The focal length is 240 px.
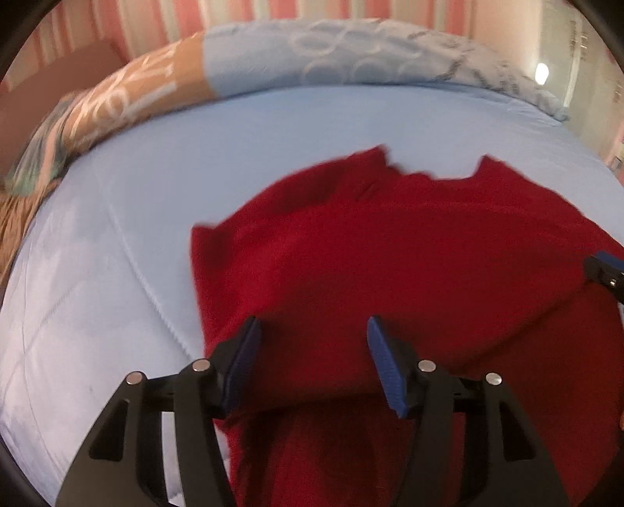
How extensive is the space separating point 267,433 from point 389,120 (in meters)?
0.367

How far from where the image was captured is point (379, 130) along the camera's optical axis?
27.2 cm

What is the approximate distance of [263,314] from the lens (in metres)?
0.126

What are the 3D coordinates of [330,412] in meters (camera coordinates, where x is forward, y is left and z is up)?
(0.101, -0.009, -0.077)

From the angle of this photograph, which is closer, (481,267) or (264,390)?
(264,390)

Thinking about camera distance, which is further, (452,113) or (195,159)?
(452,113)

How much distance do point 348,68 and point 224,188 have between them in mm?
381

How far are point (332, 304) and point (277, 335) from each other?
3.4 cm

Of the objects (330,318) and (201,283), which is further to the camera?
(201,283)

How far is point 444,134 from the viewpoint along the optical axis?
0.269 metres

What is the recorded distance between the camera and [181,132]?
0.339 metres

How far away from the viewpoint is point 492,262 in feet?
0.442

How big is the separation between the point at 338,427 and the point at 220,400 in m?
0.066

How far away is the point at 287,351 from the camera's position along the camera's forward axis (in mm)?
114

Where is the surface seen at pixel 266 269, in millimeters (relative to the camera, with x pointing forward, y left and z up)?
(145, 28, -8)

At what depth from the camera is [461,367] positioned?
105 millimetres

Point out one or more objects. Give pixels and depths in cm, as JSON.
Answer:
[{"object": "smooth blue bed", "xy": [117, 233], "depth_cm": 20.8}, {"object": "fuzzy red knit sweater", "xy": [389, 253], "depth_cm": 14.6}]

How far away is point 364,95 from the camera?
1.164 ft
